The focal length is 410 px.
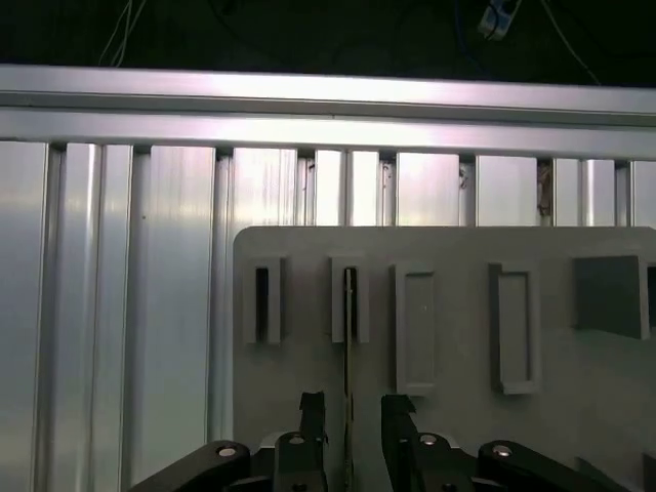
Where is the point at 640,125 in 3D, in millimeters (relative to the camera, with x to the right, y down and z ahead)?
(164, -66, 210)

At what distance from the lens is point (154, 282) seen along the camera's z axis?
19.4cm

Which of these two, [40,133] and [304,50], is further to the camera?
[304,50]

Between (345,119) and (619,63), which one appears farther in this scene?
(619,63)

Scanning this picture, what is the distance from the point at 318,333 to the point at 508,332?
8.6 cm

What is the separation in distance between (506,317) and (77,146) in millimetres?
217

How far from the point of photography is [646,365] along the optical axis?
0.19 meters

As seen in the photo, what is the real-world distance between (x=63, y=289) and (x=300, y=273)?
0.11 meters

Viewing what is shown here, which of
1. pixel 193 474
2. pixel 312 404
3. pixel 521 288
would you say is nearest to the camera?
pixel 193 474

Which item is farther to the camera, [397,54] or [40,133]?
[397,54]

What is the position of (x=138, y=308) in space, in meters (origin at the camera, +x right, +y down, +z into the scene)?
(-0.090, 0.027, 0.194)

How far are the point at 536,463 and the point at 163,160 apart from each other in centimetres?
19.0

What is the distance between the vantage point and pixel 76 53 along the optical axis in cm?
102.9

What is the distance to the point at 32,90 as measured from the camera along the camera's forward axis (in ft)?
0.63

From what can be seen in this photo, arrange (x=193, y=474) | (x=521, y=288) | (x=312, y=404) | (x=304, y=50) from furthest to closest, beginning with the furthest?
(x=304, y=50) → (x=521, y=288) → (x=312, y=404) → (x=193, y=474)

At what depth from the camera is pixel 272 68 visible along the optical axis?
3.391 feet

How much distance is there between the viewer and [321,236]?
0.19 metres

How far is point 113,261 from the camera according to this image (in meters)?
0.19

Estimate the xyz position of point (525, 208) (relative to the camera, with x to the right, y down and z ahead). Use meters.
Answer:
(0.099, -0.022, 0.200)

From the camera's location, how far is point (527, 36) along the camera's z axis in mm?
1063

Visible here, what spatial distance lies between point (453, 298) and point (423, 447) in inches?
3.69

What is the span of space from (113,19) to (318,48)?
21.02 inches

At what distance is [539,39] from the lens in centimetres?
106.4
